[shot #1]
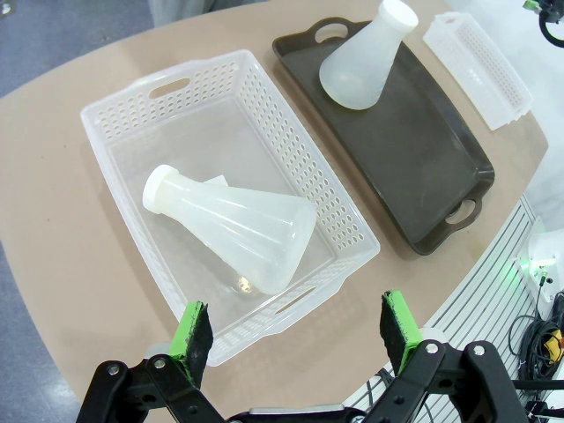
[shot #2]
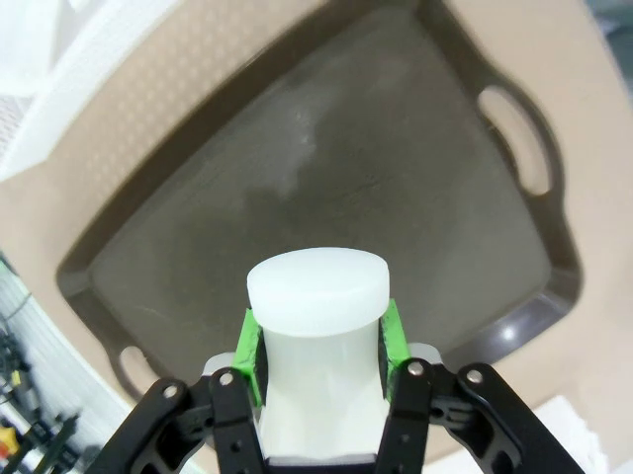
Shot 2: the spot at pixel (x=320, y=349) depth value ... 11 cm
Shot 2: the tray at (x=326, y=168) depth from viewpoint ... 24 cm
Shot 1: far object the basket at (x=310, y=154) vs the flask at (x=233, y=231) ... the basket
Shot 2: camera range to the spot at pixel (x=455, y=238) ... 25 cm
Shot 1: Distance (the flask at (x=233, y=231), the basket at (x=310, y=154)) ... 13 cm
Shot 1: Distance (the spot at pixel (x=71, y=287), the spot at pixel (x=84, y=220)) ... 8 cm
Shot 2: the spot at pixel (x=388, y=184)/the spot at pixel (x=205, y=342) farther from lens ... the spot at pixel (x=205, y=342)
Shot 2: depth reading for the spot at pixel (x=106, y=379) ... 35 cm
